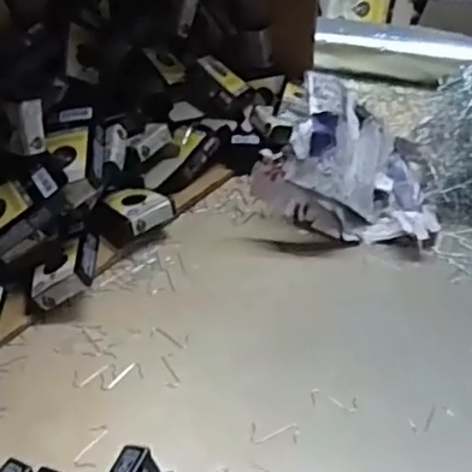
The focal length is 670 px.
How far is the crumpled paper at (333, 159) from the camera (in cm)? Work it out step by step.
Endpoints: (288, 139), (440, 227)
Real span: about 16.7 cm
Span in pixels = sqrt((440 - 288)^2 + (227 - 139)^2) = 176 px
Distance from the camera = focal length * real span / span in pixels = 670 * 16.7 / 176 = 63.6 cm
